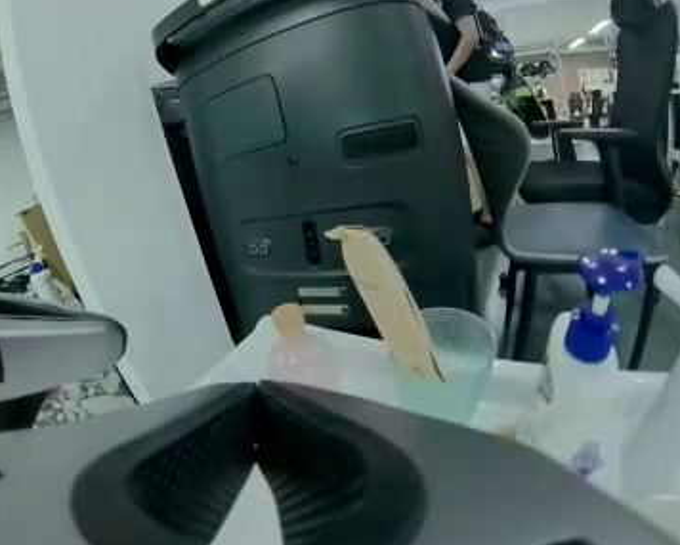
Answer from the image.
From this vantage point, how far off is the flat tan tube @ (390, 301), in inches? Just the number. 6.7
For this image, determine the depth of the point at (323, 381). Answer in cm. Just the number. 29.3
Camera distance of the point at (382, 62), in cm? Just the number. 37.6
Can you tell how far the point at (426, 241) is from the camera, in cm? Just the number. 49.6
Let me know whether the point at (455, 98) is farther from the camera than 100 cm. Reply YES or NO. NO
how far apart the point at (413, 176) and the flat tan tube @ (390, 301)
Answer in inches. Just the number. 13.1
